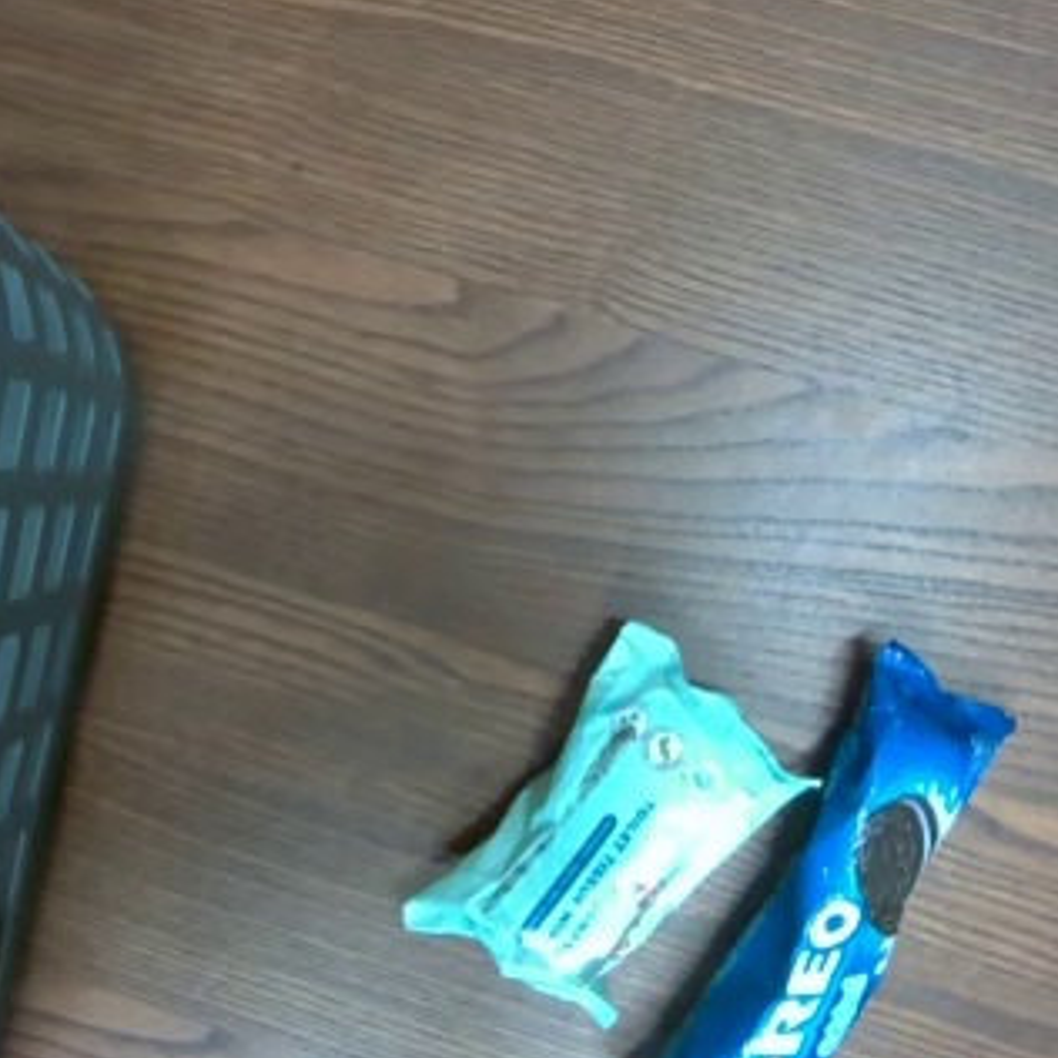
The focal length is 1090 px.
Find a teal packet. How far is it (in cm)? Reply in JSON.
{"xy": [664, 785], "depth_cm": 35.7}
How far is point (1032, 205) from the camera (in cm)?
38.3
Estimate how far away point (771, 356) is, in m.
0.387
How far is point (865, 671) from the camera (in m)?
0.387
